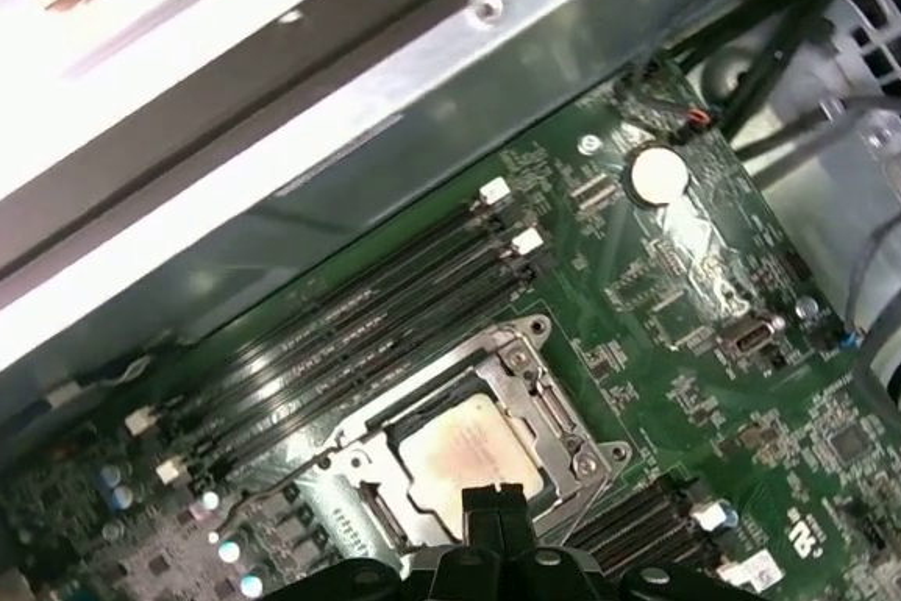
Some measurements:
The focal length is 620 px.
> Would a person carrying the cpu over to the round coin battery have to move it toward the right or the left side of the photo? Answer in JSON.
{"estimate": "right"}
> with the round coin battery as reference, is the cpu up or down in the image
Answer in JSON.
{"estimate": "down"}
